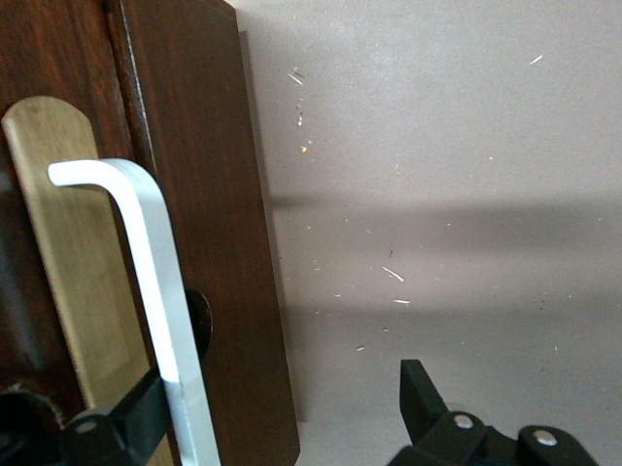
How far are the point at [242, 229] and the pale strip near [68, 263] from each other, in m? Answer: 0.116 metres
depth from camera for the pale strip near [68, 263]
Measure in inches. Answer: 4.9 inches
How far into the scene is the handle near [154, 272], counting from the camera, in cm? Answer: 12.1 centimetres
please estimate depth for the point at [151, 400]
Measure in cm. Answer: 12.2 centimetres
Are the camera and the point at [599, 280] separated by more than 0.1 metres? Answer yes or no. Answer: yes
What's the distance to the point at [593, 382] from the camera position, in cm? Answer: 23.9 centimetres
